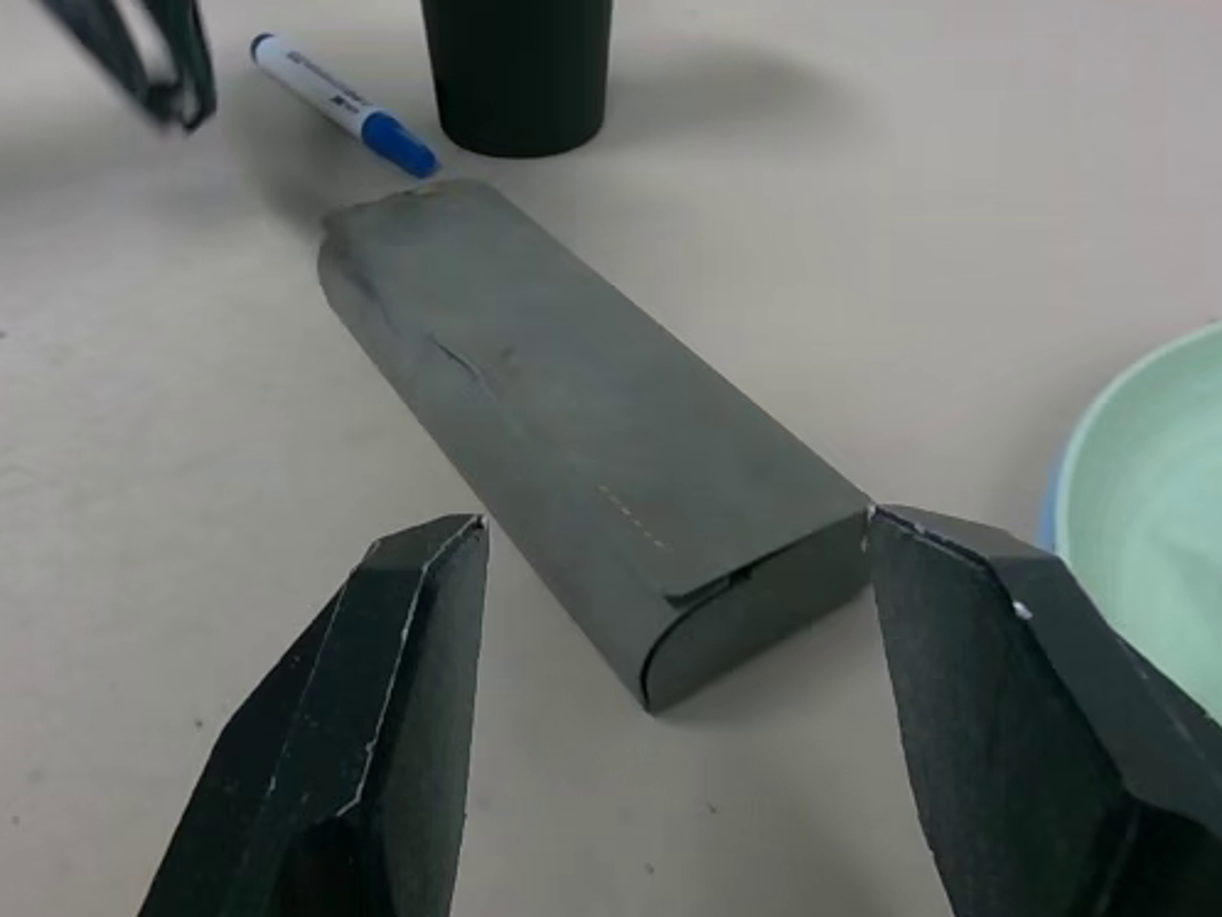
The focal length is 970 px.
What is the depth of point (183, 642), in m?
0.18
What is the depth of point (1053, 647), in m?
0.07
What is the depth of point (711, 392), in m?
0.19
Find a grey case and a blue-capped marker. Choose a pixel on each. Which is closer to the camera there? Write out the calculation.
Grey case: pixel (692, 534), depth ~ 16.3 cm
Blue-capped marker: pixel (276, 60), depth ~ 34.8 cm
Depths: 16.3 < 34.8
Answer: grey case
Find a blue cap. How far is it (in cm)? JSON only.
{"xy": [387, 136], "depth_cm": 30.8}
